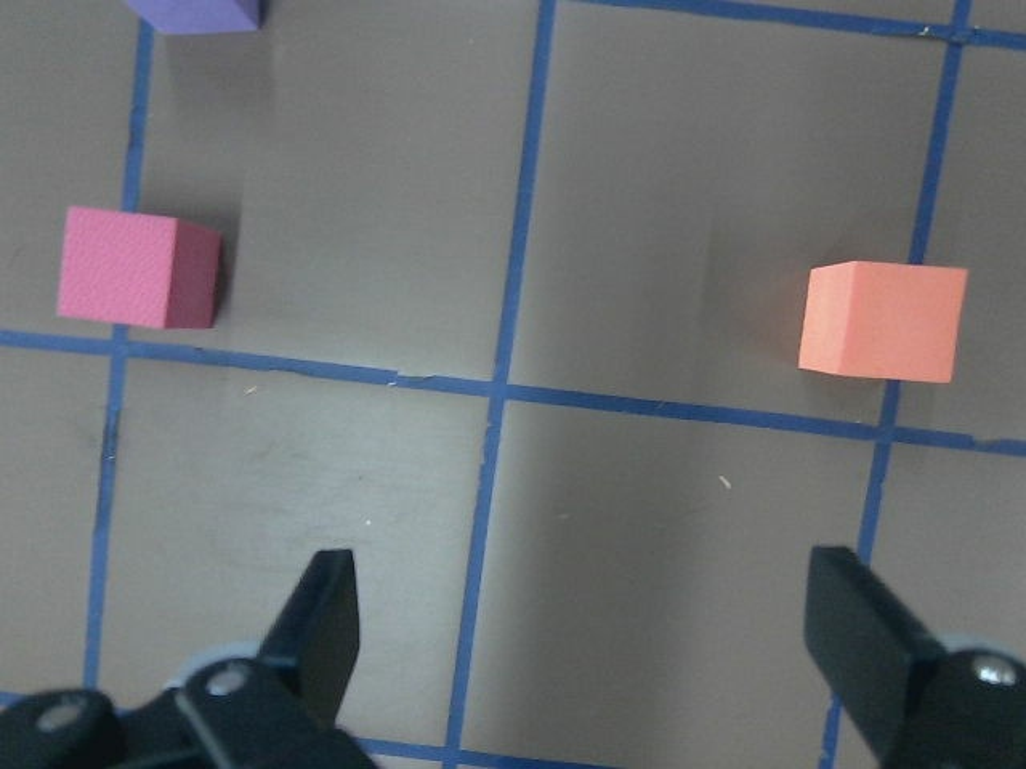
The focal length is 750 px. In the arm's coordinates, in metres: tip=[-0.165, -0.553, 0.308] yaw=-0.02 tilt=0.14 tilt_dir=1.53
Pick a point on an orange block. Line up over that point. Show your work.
Orange block: pixel (882, 319)
Spot straight below the gripper: (555, 410)
Error right in the picture ≈ 0.173 m
Error up in the picture ≈ 0.054 m
Picture right, in the arm's axes = (cos(yaw), sin(yaw)) = (cos(-0.02), sin(-0.02)) = (1.000, -0.020)
Picture up, in the arm's axes = (-sin(yaw), cos(yaw)) = (0.020, 1.000)
Move = error right × picture right + error up × picture up = 0.173 × (1.000, -0.020) + 0.054 × (0.020, 1.000) = (0.174, 0.051) m
Target = tip + move = (-0.165, -0.553) + (0.174, 0.051) = (0.009, -0.502) m
Length of the move = √(0.174² + 0.051²) = 0.181 m
Lined up already (within 0.02 m)? 0.181 ≥ 0.02, so no
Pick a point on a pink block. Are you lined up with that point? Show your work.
Pink block: pixel (133, 268)
Spot straight below the gripper: (555, 410)
Error right in the picture ≈ -0.228 m
Error up in the picture ≈ 0.085 m
Picture right, in the arm's axes = (cos(yaw), sin(yaw)) = (cos(-0.02), sin(-0.02)) = (1.000, -0.020)
Picture up, in the arm's axes = (-sin(yaw), cos(yaw)) = (0.020, 1.000)
Move = error right × picture right + error up × picture up = -0.228 × (1.000, -0.020) + 0.085 × (0.020, 1.000) = (-0.226, 0.090) m
Target = tip + move = (-0.165, -0.553) + (-0.226, 0.090) = (-0.391, -0.463) m
Length of the move = √((-0.226)² + 0.090²) = 0.243 m
Lined up (within 0.02 m)? 0.243 ≥ 0.02, so no
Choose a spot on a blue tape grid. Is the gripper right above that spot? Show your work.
Blue tape grid: pixel (956, 32)
Spot straight below the gripper: (555, 410)
Error right in the picture ≈ 0.238 m
Error up in the picture ≈ 0.224 m
Picture right, in the arm's axes = (cos(yaw), sin(yaw)) = (cos(-0.02), sin(-0.02)) = (1.000, -0.020)
Picture up, in the arm's axes = (-sin(yaw), cos(yaw)) = (0.020, 1.000)
Move = error right × picture right + error up × picture up = 0.238 × (1.000, -0.020) + 0.224 × (0.020, 1.000) = (0.242, 0.219) m
Target = tip + move = (-0.165, -0.553) + (0.242, 0.219) = (0.077, -0.334) m
Length of the move = √(0.242² + 0.219²) = 0.326 m
Lined up (within 0.02 m)? 0.326 ≥ 0.02, so no
